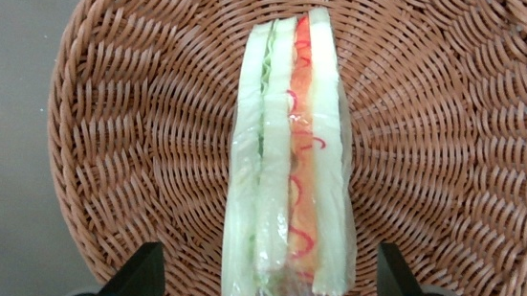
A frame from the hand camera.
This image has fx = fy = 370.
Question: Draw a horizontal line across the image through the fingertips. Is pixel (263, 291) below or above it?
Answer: Pixel (263, 291) appears below the fingertips in the image.

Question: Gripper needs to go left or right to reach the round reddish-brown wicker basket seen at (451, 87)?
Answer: Right.

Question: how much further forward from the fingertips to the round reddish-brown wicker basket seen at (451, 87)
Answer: About 7.6cm, forward only.

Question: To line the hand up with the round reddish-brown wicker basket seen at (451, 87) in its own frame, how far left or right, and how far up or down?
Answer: Move 10.5cm right and 6.7cm up.

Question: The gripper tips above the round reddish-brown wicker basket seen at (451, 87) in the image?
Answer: Nope.

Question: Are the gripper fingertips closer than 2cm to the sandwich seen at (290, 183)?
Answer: Nope.

